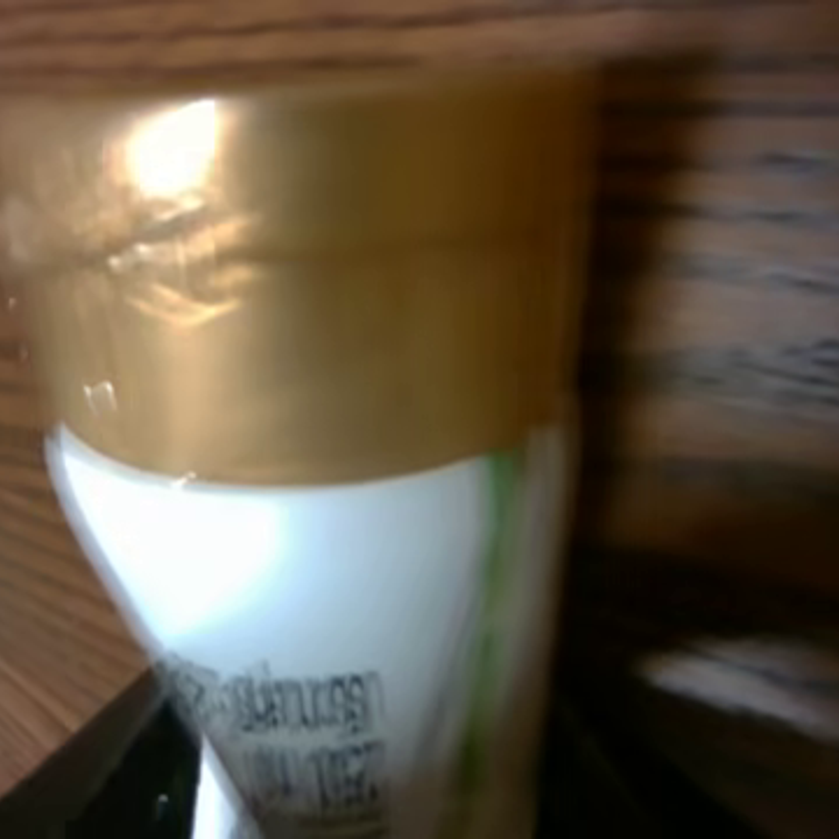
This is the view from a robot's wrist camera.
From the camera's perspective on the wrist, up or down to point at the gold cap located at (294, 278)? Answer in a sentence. Judging by the wrist camera, the tool tip reaches alignment with the gold cap located at (294, 278) by moving up.
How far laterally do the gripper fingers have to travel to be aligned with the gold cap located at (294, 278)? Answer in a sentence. The lateral move that lines the hand up with the gold cap located at (294, 278) is 5 mm to the left.
